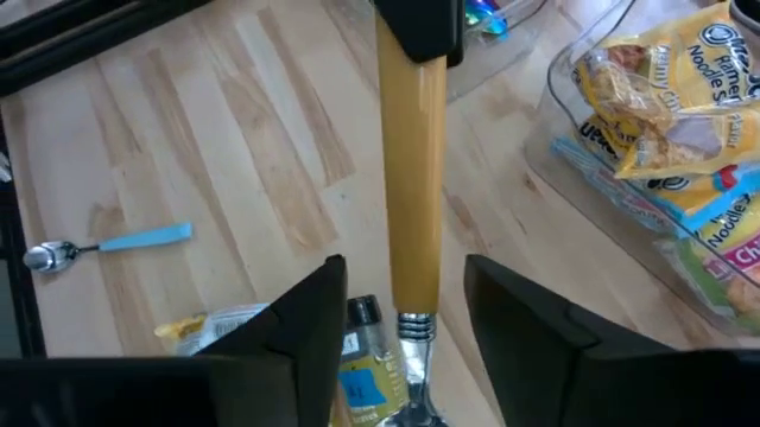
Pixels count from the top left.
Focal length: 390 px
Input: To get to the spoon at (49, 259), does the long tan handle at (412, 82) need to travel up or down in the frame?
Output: Down.
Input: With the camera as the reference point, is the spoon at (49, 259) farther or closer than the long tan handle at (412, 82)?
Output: Farther.
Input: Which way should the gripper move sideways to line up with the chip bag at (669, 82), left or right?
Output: Right.
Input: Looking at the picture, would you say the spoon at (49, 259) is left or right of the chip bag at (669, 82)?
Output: Left.
